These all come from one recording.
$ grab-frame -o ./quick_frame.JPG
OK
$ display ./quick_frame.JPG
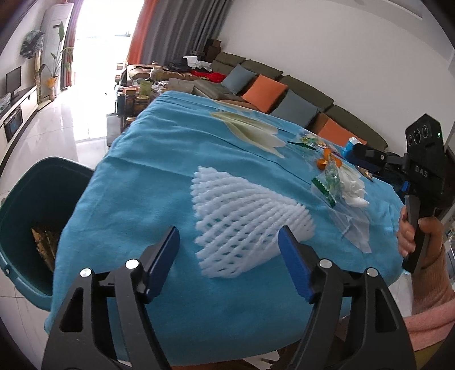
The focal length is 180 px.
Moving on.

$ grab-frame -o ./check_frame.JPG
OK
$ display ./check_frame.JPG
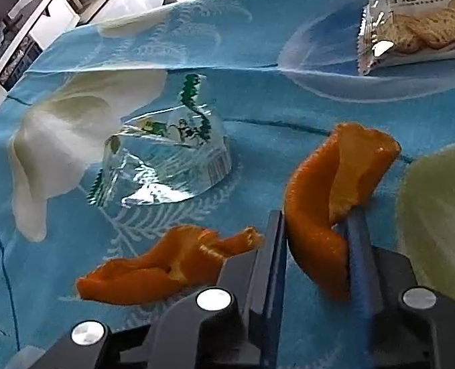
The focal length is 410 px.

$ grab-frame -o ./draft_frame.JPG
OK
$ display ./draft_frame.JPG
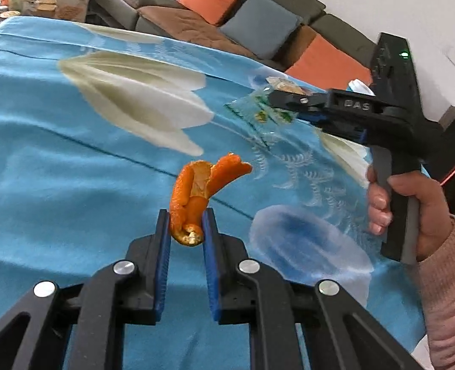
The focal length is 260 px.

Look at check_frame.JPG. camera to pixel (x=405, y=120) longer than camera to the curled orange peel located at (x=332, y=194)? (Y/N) Y
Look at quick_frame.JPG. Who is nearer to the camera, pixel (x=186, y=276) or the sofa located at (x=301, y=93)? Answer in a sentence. Pixel (x=186, y=276) is nearer.
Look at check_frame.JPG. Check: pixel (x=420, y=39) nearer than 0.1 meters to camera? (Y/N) N
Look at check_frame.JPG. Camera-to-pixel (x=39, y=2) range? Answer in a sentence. I'd estimate 2.427 meters.
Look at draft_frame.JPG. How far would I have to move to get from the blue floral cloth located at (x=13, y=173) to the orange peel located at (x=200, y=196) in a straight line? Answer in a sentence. It's about 0.113 meters.
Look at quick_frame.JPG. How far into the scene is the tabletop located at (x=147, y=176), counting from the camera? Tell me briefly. Maybe 0.147 meters.
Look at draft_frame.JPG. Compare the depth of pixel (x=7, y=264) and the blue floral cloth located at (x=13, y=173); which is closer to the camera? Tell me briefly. Pixel (x=7, y=264), I think.
